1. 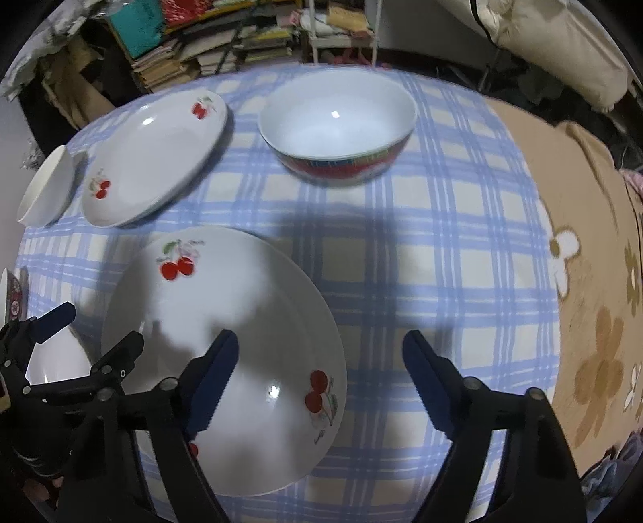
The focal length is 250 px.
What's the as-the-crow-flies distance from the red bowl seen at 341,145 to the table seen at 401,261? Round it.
The distance is about 11 cm.
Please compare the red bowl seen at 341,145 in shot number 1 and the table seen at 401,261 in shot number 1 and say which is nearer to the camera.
It's the table.
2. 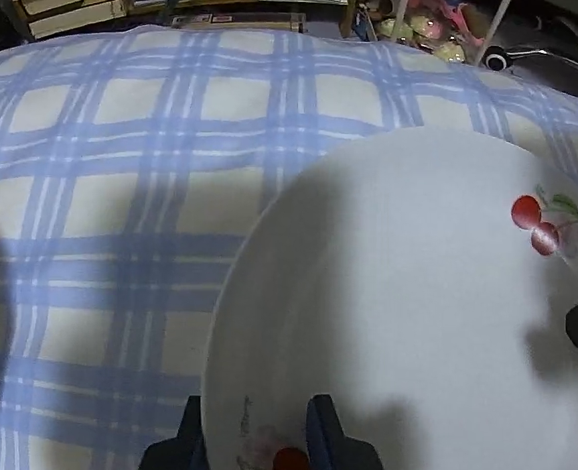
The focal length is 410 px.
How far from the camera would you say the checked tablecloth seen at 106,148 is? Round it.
The depth is 16 cm.
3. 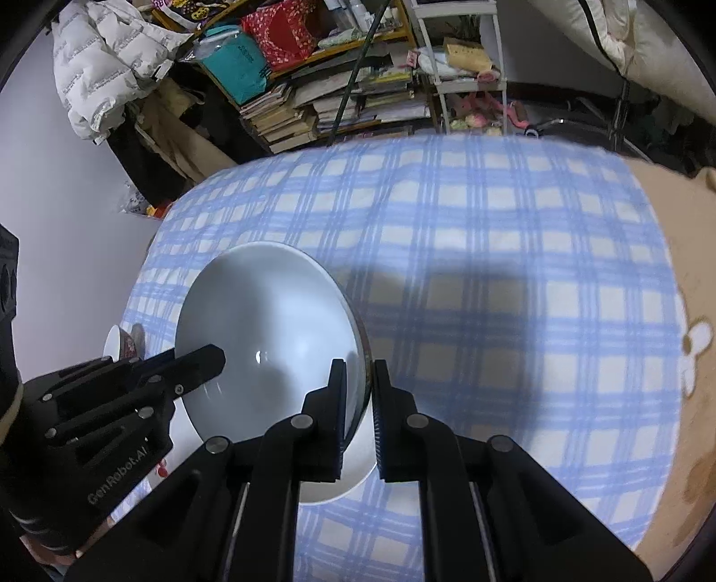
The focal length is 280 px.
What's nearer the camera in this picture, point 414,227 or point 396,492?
The nearer one is point 396,492.
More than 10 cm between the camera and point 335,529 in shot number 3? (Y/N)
Y
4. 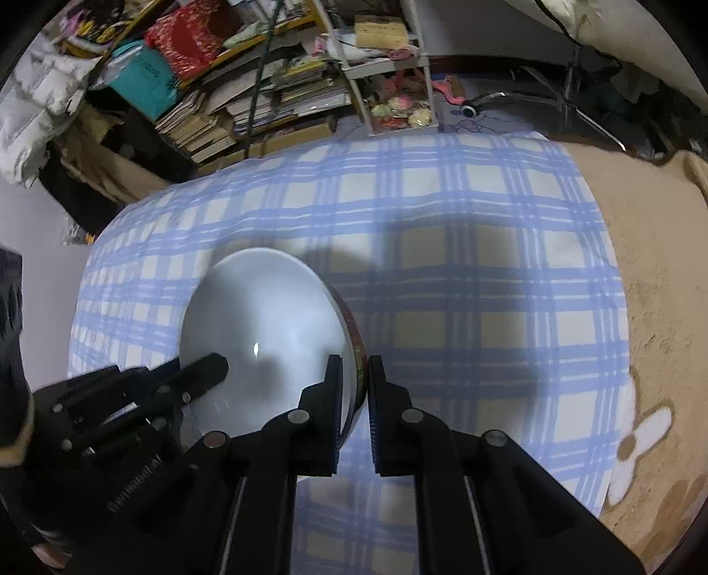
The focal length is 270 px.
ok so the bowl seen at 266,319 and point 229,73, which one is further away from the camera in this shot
Point 229,73.
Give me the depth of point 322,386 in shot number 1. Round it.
I'd say 14 cm.
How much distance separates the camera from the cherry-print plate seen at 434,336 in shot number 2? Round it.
Around 14 cm.
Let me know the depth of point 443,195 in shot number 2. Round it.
About 15 cm.
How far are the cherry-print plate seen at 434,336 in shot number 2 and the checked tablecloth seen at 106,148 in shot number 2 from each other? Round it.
About 15 cm.
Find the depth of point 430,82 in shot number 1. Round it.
23 cm, roughly.
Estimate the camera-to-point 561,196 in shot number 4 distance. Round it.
That's 15 cm.
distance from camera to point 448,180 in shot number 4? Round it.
18 cm.
